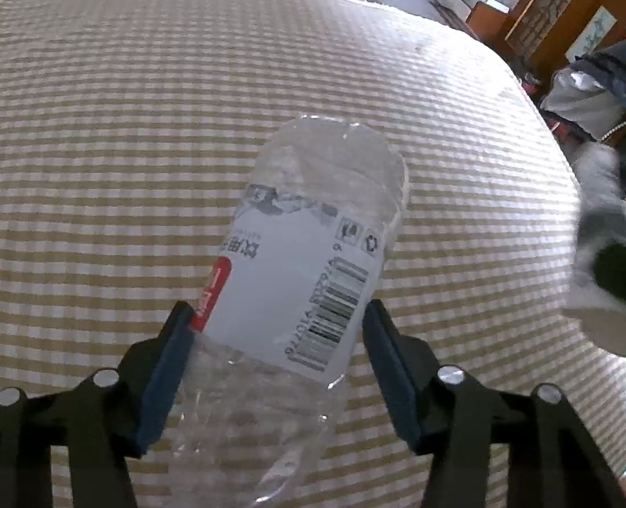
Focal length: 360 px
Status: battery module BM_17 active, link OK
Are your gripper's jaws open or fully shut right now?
Open

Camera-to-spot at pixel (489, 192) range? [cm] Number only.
23.7

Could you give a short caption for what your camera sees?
Gripper over a clear plastic bottle

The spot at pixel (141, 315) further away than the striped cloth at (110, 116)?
No.

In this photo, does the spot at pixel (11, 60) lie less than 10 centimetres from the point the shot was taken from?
No.

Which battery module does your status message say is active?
BM_17

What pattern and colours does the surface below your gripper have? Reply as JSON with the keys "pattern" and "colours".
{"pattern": "checked", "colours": ["tan", "white"]}

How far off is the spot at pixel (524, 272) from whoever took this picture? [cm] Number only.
21.6

